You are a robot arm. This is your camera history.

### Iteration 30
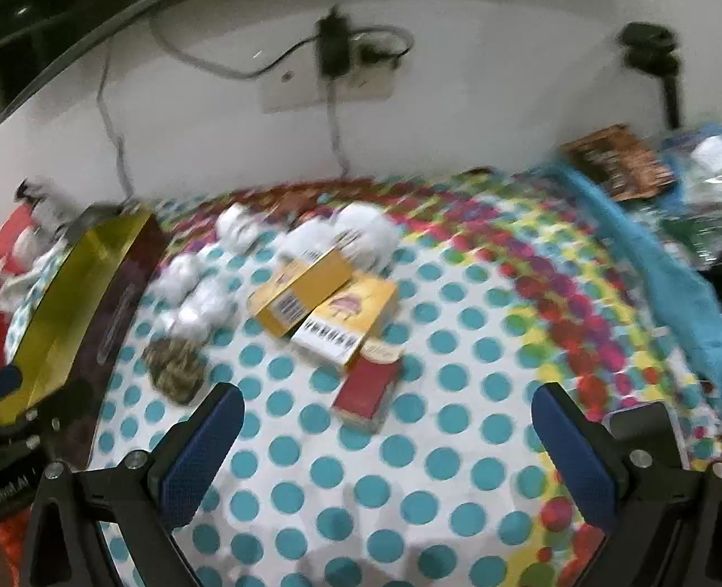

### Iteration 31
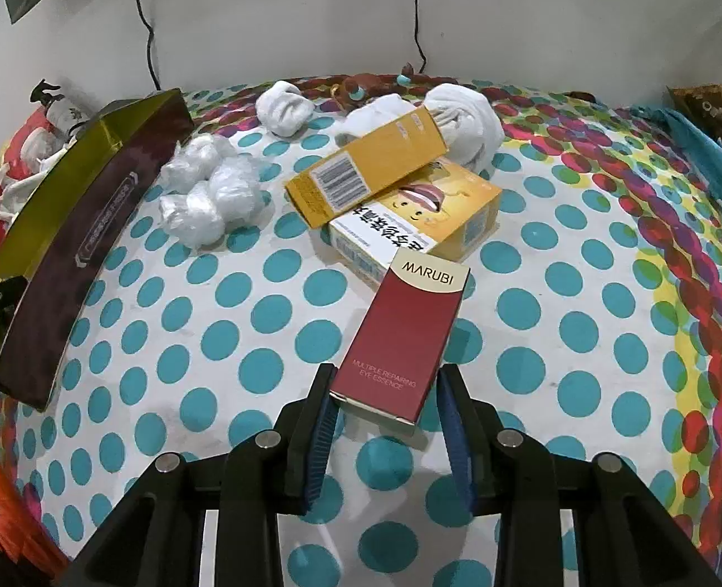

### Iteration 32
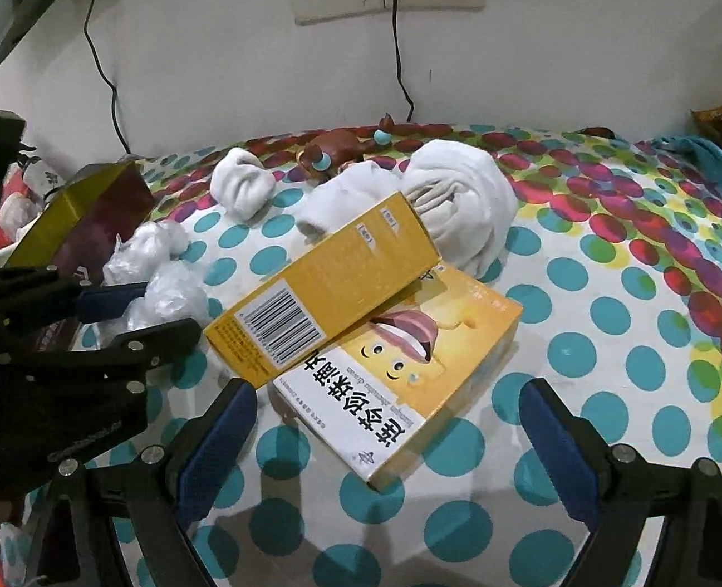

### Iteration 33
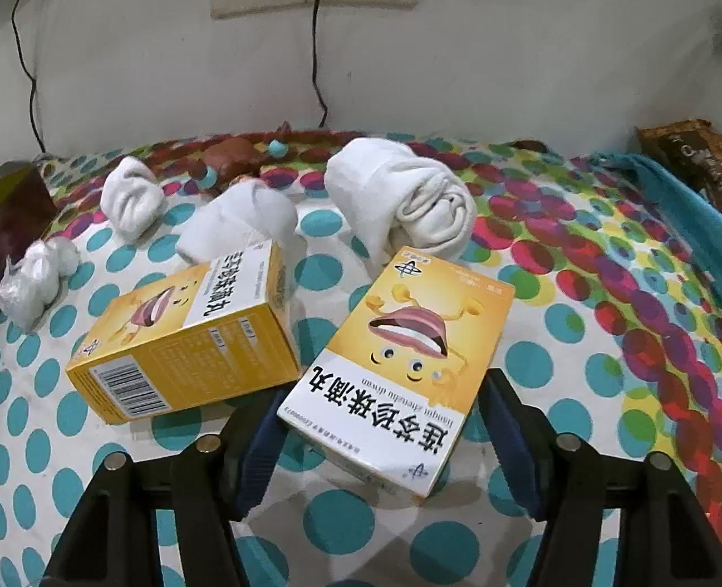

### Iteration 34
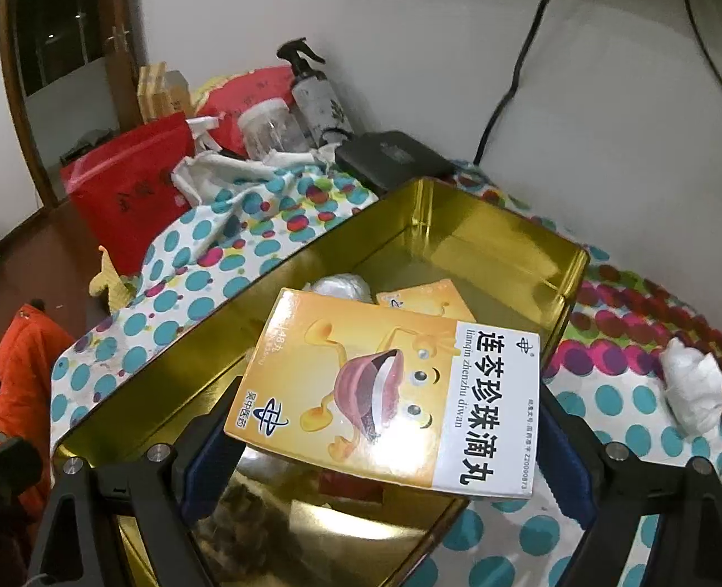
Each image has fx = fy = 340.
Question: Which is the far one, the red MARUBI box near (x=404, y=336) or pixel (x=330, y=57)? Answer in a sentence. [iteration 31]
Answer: Looking at the red MARUBI box near (x=404, y=336) and pixel (x=330, y=57), the one further back is pixel (x=330, y=57).

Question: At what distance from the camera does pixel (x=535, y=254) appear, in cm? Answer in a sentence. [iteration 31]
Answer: The z-distance from the camera to pixel (x=535, y=254) is 18.1 cm.

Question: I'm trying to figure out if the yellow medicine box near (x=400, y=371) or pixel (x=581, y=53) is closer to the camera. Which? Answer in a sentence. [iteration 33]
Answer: Weighing the yellow medicine box near (x=400, y=371) against pixel (x=581, y=53) for camera distance, the nearer is the yellow medicine box near (x=400, y=371).

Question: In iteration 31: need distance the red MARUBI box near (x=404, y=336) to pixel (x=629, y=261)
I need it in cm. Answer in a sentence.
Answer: distance from the red MARUBI box near (x=404, y=336) to pixel (x=629, y=261) is roughly 17.1 cm

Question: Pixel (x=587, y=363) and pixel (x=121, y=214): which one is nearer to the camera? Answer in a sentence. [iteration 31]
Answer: For pixel (x=587, y=363) versus pixel (x=121, y=214), closer to the camera is pixel (x=587, y=363).

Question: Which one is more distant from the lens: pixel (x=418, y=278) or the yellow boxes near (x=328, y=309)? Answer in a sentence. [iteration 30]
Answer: Out of pixel (x=418, y=278) and the yellow boxes near (x=328, y=309), the one further from the camera is pixel (x=418, y=278).

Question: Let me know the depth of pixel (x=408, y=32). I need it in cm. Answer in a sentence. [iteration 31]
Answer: From where the picture was taken, pixel (x=408, y=32) is about 29.2 cm away.

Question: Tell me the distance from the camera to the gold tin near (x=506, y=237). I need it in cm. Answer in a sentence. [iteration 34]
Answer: The gold tin near (x=506, y=237) has a depth from the camera of 24.9 cm.

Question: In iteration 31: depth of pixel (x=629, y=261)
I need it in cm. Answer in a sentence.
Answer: Relative to the camera, pixel (x=629, y=261) sits at a depth of 16.9 cm.

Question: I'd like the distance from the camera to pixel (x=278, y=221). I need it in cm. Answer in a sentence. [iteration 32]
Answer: The distance between the lens and pixel (x=278, y=221) is 23.0 cm.

